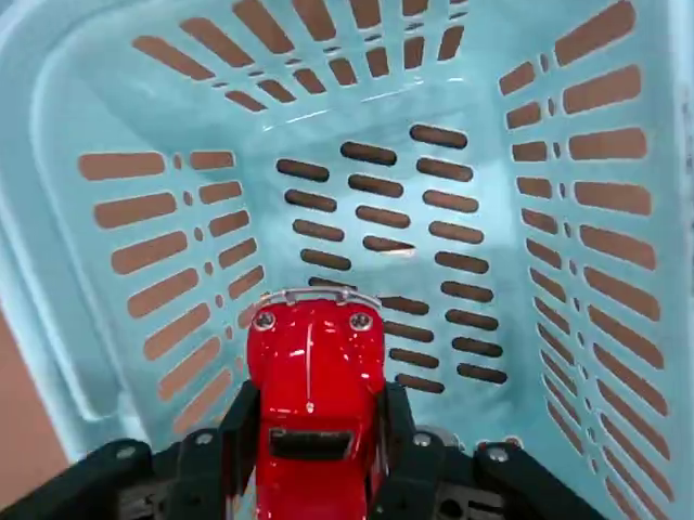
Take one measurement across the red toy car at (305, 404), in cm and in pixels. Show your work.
Physical size ≈ 3.5 cm
Edge pixels: (260, 404), (375, 404)
Size in pixels = 375 - 260 = 115 px
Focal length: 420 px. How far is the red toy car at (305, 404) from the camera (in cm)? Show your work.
Distance = focal length * physical size / size in pixels = 420 * 3.5 / 115 = 12.8 cm
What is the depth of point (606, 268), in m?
0.17
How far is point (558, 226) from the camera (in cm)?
21.1
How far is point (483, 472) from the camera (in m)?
0.10
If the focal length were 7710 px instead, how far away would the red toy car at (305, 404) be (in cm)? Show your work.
Distance = focal length * physical size / size in pixels = 7710 * 3.5 / 115 = 234.7 cm
